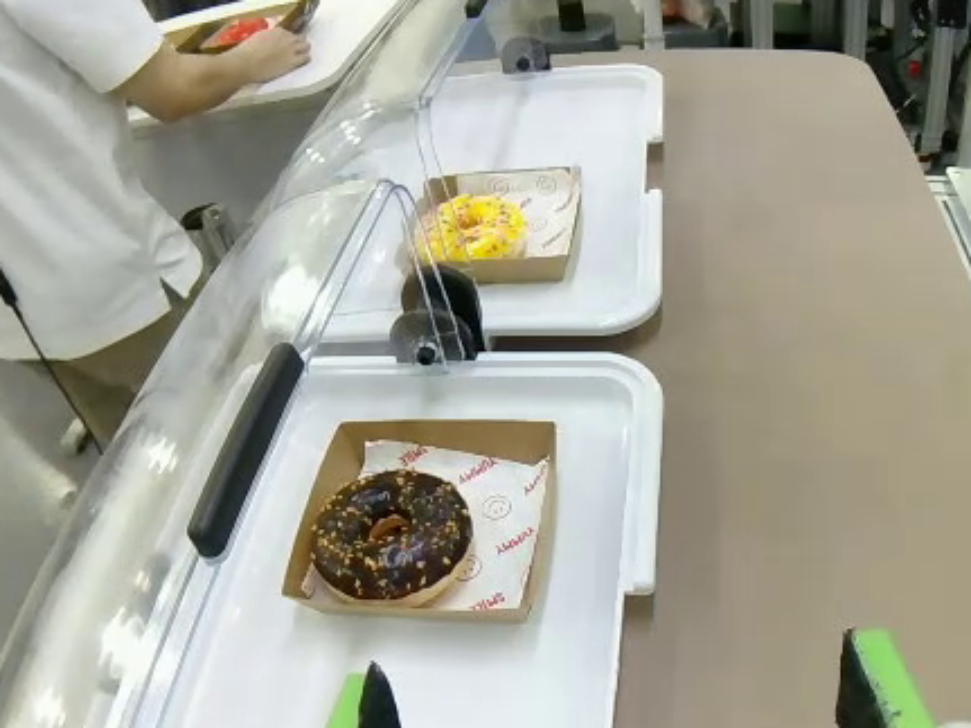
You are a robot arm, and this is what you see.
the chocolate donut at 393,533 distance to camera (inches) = 17.8
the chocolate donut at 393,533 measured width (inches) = 3.5
